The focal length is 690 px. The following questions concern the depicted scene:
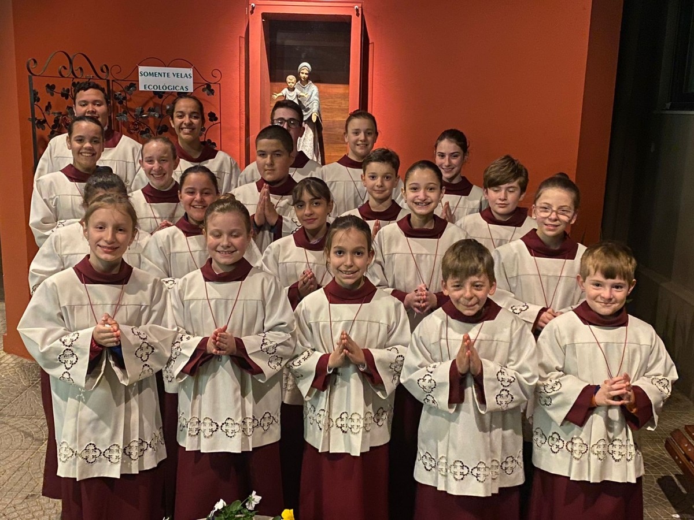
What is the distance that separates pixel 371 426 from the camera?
3248 millimetres

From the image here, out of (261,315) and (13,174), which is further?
(13,174)

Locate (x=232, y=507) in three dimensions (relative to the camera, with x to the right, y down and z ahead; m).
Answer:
(-0.45, 0.97, 2.71)

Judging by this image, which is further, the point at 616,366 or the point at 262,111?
the point at 262,111

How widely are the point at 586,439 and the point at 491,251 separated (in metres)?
1.35

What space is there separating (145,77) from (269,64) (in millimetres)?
1082

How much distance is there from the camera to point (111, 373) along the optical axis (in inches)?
122

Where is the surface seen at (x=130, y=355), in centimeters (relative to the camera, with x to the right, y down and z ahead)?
(-95, 42, 305)

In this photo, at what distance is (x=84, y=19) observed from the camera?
5.89m

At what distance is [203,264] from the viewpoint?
12.5 ft

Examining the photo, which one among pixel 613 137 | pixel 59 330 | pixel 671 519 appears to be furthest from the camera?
pixel 613 137

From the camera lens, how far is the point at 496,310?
3.13 metres

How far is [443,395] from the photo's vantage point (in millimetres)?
3037

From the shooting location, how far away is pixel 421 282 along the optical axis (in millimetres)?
3889

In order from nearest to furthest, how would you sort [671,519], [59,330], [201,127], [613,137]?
[59,330] → [671,519] → [201,127] → [613,137]

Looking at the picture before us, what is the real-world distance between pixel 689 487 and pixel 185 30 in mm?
5140

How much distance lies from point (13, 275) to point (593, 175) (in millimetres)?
5065

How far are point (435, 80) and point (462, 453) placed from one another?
11.6 ft

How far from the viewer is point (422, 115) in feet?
19.0

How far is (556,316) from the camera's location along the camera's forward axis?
138 inches

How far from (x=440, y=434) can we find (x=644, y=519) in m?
1.57

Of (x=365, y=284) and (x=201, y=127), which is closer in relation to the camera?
(x=365, y=284)

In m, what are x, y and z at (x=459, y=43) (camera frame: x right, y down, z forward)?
(0.91, -1.76, 5.63)
